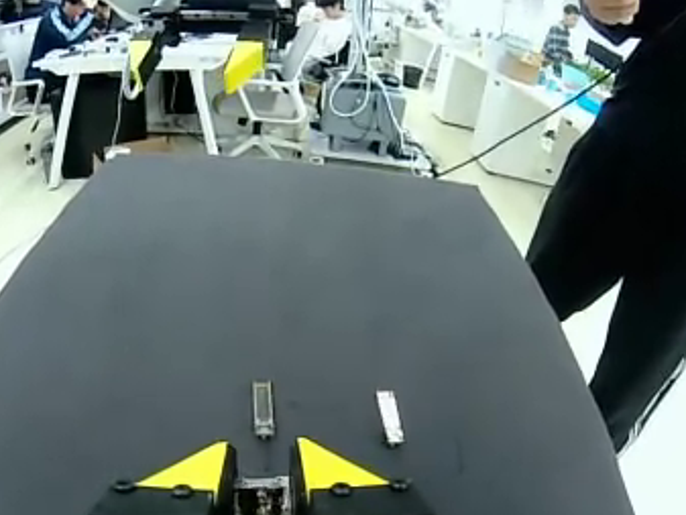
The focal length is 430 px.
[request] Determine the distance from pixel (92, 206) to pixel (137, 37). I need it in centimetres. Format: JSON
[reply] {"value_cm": 35.7}
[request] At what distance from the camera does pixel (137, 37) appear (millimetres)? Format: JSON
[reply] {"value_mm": 272}
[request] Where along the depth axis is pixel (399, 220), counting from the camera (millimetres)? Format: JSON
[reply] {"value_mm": 624}
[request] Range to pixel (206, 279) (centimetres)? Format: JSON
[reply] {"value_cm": 45.8}
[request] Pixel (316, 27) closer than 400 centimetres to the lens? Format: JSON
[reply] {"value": true}
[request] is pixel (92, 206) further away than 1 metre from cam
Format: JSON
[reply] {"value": false}
